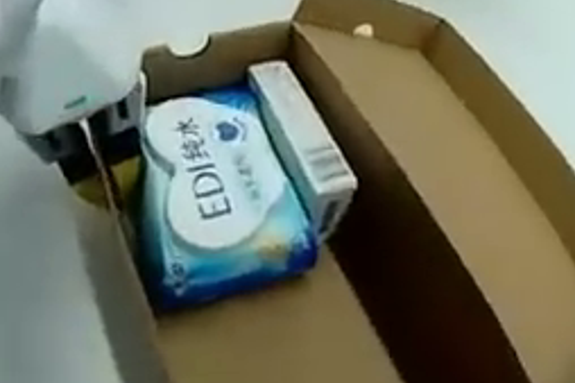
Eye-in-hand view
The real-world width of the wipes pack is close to 0.092 m.
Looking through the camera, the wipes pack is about 0.261 m away.
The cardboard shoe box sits 0.230 m from the camera.
